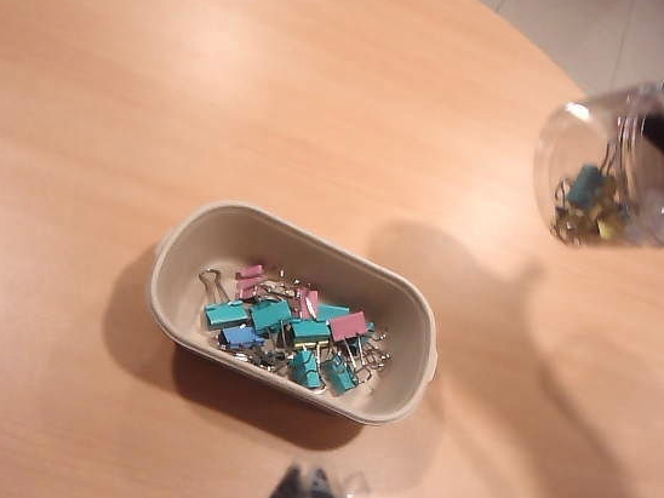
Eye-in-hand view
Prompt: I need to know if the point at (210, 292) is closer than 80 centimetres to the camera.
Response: Yes.

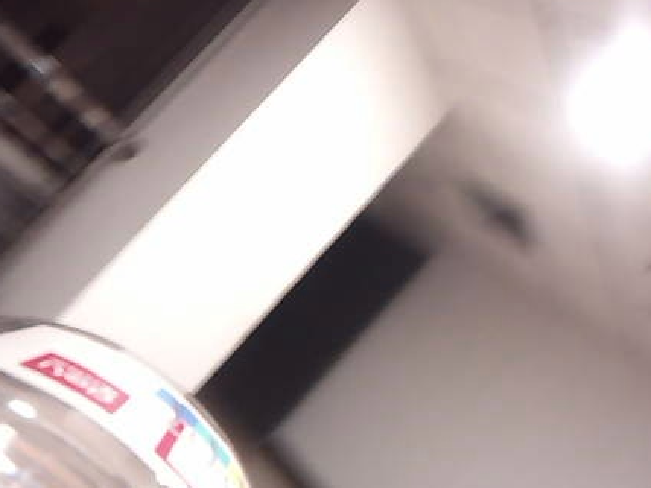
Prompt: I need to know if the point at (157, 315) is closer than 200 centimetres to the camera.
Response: No.

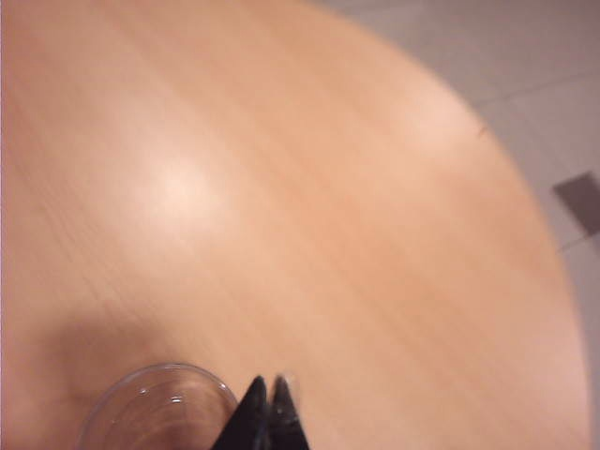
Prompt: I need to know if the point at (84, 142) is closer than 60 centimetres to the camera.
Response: Yes.

